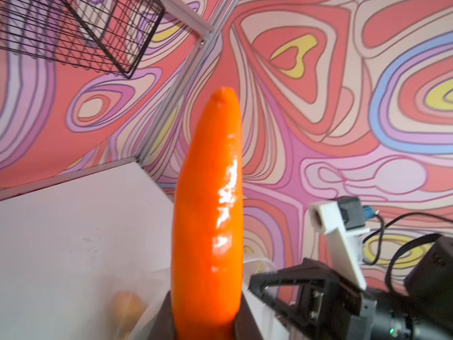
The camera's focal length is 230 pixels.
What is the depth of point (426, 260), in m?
0.222
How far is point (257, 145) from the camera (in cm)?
65.1
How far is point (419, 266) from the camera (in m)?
0.227
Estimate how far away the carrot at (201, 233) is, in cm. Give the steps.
True span ≈ 2.4 cm
Opposite edges: (172, 233), (243, 234)
Span in the image = √((243 − 172)² + (234 − 233)²) = 71 px
Depth = focal length × true span / span in the image = 230 × 2.4 / 71 = 7.8 cm
